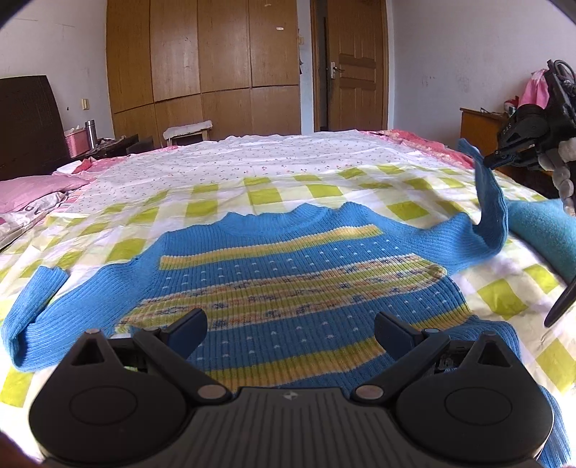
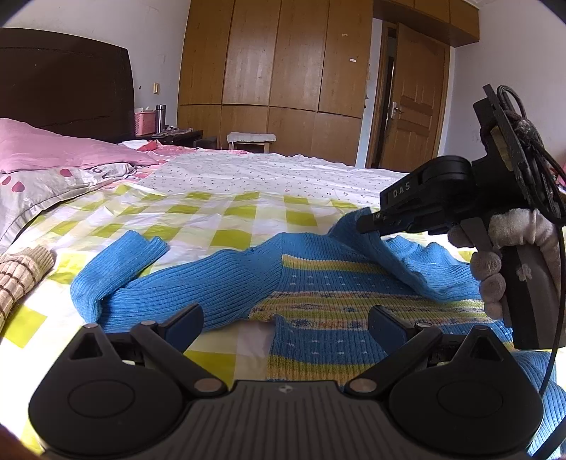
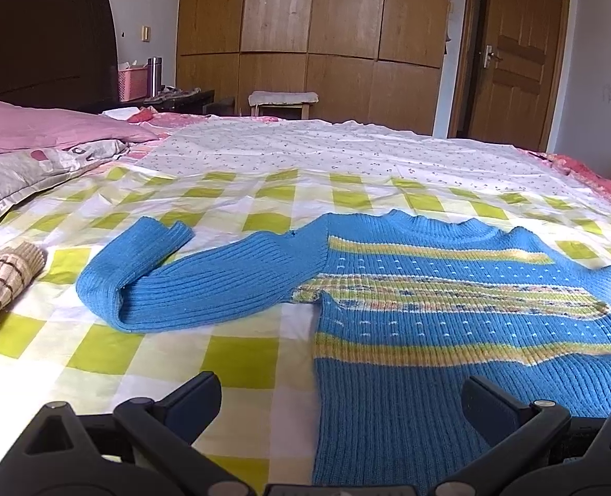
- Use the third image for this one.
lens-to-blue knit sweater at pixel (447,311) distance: 31.5 centimeters
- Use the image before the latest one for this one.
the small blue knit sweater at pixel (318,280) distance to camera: 30.5 centimeters
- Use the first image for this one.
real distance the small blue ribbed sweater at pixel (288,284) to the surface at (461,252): 22.9 centimeters
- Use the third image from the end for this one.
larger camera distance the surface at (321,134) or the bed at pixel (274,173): the surface at (321,134)
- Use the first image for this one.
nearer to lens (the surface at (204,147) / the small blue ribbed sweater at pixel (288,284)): the small blue ribbed sweater at pixel (288,284)
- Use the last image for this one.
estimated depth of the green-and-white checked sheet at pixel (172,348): 28.3 centimeters
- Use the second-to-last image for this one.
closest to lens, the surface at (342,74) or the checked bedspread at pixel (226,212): the checked bedspread at pixel (226,212)
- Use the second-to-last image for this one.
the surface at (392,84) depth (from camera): 225.5 centimeters
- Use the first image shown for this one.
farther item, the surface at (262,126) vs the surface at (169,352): the surface at (262,126)
